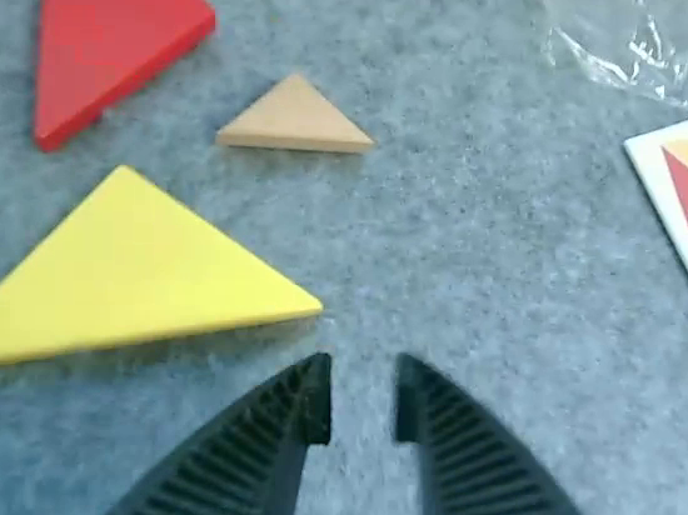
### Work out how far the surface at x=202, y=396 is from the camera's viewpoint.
15.6 cm.

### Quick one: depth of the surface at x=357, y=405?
16.5 cm.

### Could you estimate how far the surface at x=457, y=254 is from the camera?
18.9 cm.

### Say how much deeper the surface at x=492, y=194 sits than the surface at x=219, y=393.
4.3 cm.

